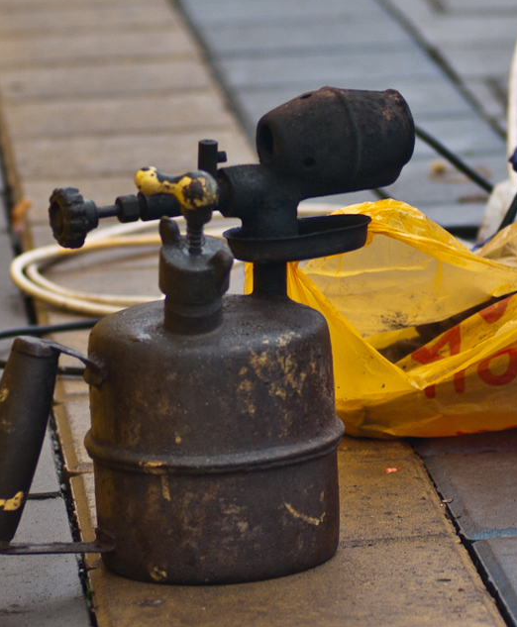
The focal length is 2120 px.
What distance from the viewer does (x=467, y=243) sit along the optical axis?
213 inches

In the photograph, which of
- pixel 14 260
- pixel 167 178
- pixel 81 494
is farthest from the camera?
pixel 14 260

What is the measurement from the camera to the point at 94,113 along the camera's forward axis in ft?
23.7

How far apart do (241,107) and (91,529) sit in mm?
4096

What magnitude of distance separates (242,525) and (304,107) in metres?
0.58

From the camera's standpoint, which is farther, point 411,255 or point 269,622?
point 411,255

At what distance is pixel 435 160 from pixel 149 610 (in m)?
3.80

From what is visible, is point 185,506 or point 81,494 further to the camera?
point 81,494

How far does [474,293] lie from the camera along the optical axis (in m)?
3.75

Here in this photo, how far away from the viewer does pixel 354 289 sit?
12.7 ft

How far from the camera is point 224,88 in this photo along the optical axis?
7656 mm

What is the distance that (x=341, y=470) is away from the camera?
12.0 ft

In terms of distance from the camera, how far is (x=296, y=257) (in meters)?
3.00

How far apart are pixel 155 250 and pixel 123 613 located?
2690mm

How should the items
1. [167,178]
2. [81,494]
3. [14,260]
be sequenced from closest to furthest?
[167,178], [81,494], [14,260]

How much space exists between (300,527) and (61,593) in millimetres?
355

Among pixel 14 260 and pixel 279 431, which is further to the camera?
pixel 14 260

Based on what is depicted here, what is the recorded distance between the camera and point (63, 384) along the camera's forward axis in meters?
4.27

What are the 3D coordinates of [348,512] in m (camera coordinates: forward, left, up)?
(3.40, -0.14, -0.32)

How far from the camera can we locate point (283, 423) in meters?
2.89

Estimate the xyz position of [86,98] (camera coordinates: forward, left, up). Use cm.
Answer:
(748, 61, 76)

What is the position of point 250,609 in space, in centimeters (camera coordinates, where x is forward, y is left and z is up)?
(287, 1, -40)

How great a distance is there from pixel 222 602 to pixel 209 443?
9.2 inches
